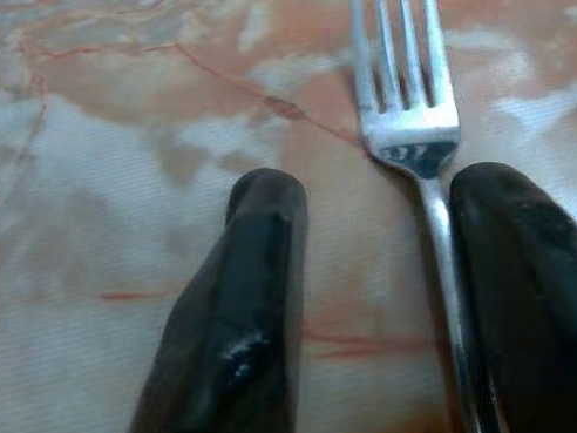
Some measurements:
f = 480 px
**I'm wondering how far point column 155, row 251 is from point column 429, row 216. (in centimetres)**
Looks like 6.3cm.

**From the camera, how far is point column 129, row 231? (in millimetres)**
Estimated at 113mm.

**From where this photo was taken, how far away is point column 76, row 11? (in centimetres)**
Depth: 17.3cm.

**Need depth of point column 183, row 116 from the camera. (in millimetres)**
I'd say 137mm.

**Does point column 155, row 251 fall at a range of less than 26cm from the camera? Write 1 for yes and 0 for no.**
1

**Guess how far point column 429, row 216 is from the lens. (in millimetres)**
Its depth is about 101mm.

